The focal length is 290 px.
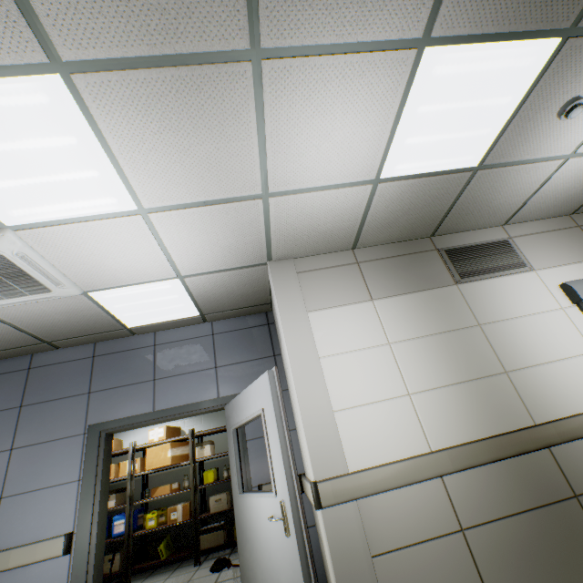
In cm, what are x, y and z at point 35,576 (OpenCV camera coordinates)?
(-258, 286, 293)

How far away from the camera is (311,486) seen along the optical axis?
2.29m

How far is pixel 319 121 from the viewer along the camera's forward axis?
6.59 ft

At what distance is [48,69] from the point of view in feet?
4.88

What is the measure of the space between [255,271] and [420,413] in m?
2.21

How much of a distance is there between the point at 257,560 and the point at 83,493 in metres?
2.13

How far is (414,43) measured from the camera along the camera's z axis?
5.68 ft

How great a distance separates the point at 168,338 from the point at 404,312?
3.18m

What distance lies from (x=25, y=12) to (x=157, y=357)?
3.56 metres

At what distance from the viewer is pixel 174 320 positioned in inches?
160

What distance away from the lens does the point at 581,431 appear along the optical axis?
8.25ft

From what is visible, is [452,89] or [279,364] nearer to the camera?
[452,89]

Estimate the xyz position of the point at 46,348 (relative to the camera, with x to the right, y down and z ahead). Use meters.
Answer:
(-3.34, 0.77, 3.96)

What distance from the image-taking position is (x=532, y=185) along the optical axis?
3.12m

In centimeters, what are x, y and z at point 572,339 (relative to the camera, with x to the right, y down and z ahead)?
(288, 49, 299)

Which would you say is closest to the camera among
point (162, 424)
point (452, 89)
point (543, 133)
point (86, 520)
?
point (452, 89)

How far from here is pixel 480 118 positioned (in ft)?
7.43

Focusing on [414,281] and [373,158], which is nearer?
[373,158]

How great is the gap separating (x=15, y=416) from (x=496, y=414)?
5405 mm

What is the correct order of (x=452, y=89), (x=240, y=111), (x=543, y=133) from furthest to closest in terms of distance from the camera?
(x=543, y=133), (x=452, y=89), (x=240, y=111)

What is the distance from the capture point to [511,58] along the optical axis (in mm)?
1916

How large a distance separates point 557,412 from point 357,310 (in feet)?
6.48

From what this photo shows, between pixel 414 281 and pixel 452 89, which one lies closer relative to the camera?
pixel 452 89
